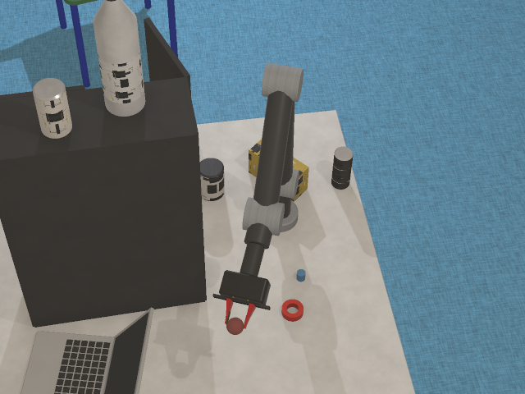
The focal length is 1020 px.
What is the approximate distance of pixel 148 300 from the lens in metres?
2.62

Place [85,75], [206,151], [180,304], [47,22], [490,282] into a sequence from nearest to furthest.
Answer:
1. [180,304]
2. [206,151]
3. [490,282]
4. [85,75]
5. [47,22]

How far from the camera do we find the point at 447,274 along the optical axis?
11.821 ft

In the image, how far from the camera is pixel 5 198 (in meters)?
2.21

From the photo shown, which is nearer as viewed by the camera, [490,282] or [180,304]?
[180,304]

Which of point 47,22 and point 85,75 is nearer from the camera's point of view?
point 85,75

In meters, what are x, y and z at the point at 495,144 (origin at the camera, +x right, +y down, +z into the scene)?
(0.914, -0.205, 3.998)

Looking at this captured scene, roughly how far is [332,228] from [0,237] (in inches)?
36.12

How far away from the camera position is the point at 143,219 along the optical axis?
2360 millimetres

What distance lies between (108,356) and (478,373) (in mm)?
1373

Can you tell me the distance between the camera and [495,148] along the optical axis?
13.071 feet

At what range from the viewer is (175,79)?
2277 mm

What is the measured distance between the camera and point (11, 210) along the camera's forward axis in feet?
7.37

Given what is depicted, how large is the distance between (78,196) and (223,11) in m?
2.37

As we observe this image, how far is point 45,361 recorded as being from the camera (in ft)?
8.34

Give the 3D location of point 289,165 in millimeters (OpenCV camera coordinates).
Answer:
(69, -82, 2626)

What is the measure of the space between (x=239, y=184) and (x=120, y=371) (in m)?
0.71
